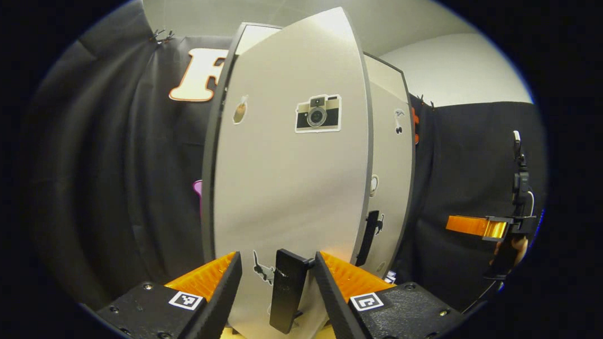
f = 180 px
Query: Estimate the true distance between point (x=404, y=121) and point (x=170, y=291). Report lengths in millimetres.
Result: roughly 549 mm
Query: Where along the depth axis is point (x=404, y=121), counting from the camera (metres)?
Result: roughly 0.42 m
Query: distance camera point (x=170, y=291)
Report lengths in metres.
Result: roughly 0.05 m
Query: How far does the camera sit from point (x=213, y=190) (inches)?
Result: roughly 10 in
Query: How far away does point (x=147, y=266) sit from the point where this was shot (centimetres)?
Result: roughly 40 cm
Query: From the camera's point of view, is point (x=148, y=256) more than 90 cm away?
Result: no
